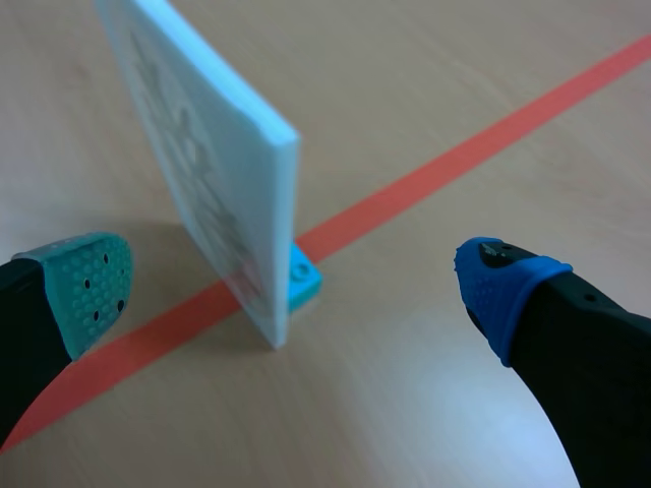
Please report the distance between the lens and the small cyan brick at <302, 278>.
Around 0.201 metres.
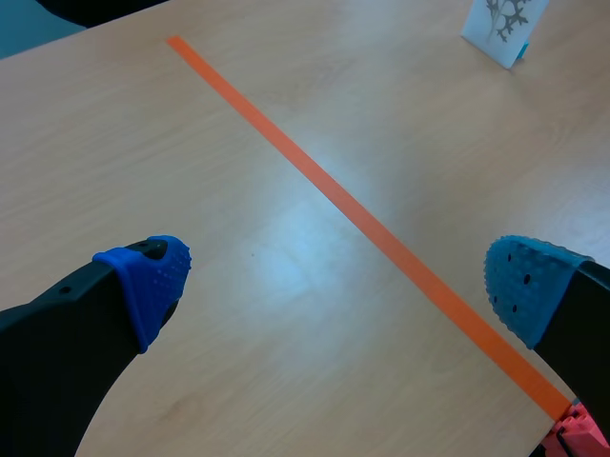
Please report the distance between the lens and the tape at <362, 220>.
Around 0.341 metres.
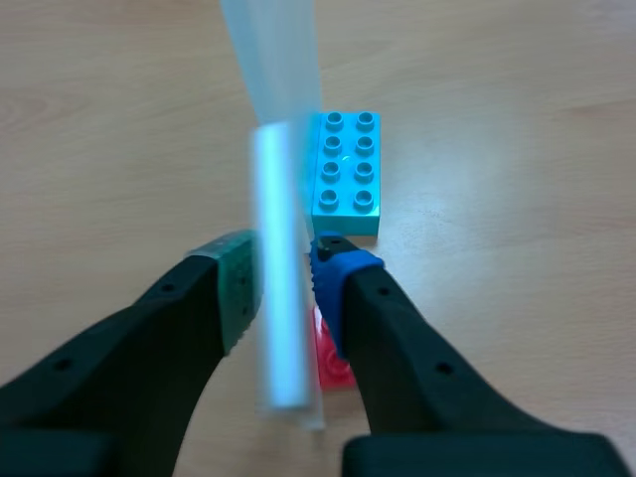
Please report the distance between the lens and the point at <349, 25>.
Around 0.283 metres.
